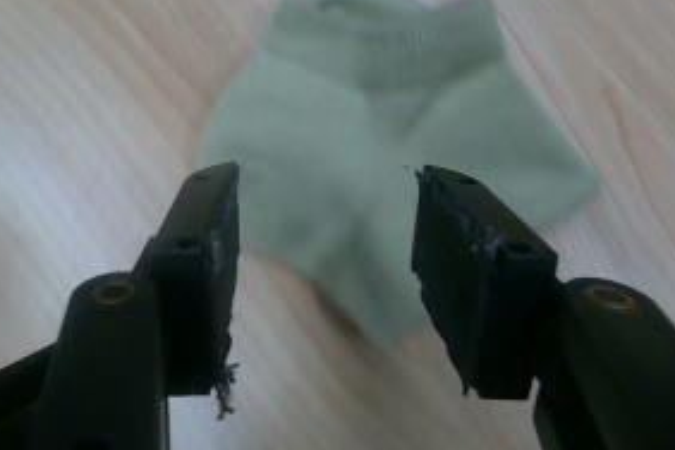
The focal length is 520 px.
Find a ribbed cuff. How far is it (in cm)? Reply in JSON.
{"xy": [360, 32], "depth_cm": 15.0}
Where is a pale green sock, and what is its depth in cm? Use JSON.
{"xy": [376, 92], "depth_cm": 15.2}
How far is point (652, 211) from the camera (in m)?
0.15
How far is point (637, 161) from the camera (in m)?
0.15
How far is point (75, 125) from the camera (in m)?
0.16
